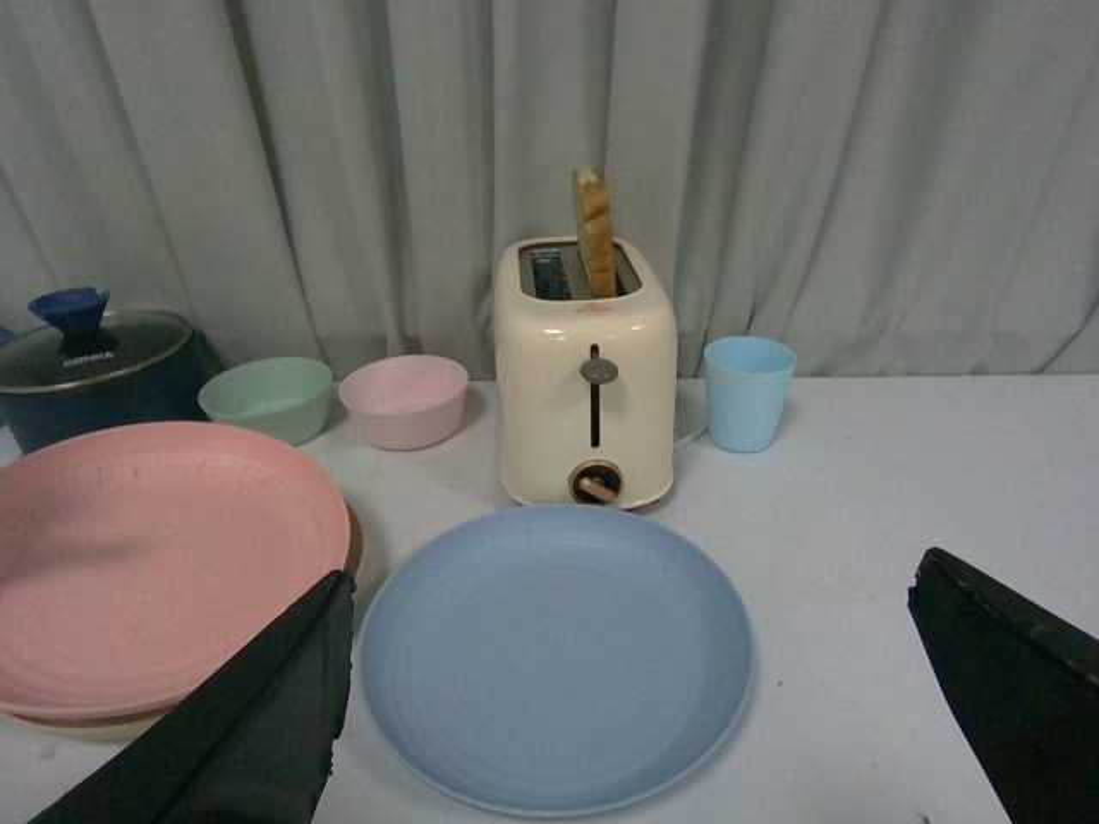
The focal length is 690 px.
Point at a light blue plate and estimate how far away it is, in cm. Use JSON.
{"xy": [555, 656], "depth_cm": 40.5}
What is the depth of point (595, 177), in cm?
49.2
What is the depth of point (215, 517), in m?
0.52
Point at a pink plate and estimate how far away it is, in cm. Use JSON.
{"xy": [158, 541], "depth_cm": 49.9}
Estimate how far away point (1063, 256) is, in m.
0.63
